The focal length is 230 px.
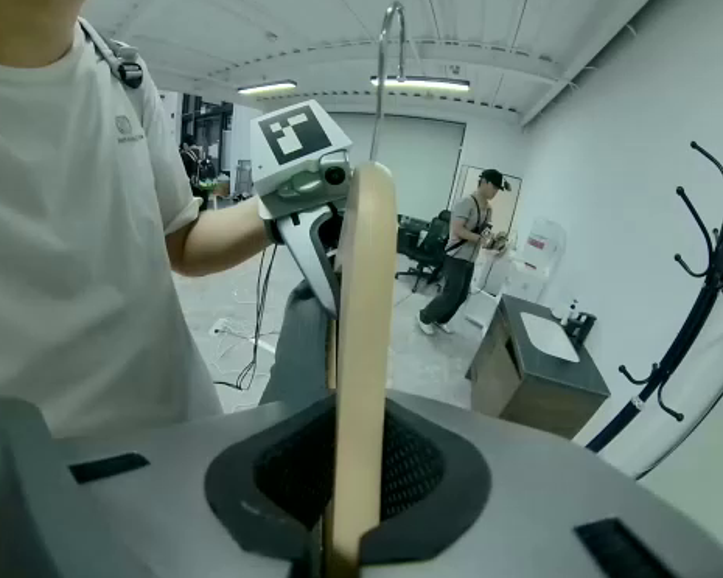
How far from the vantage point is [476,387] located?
4.809ft

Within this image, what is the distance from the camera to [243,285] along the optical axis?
7.908ft

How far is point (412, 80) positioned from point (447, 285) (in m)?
2.23

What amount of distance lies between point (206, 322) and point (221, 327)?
17.0cm

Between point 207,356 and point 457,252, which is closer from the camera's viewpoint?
point 207,356

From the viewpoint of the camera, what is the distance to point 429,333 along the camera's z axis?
2220mm

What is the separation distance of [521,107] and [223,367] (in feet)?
15.42

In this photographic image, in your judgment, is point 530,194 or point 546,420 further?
point 530,194

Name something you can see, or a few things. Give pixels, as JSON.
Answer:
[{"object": "hanger", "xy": [358, 337]}, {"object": "rack", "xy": [716, 261]}]

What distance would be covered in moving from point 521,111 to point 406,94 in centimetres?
185.0

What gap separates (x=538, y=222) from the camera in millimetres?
1703

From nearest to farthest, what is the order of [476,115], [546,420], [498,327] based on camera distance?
[546,420] < [498,327] < [476,115]

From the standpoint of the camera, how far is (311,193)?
0.20 meters

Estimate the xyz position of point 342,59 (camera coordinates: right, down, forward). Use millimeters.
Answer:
(-192, -2641, 1992)

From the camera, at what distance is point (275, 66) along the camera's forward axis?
90.26 inches

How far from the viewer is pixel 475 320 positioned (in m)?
2.46

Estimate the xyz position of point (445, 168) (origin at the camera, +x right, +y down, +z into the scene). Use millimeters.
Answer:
(1410, -1971, 3481)

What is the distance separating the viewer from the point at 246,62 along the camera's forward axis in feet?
7.09
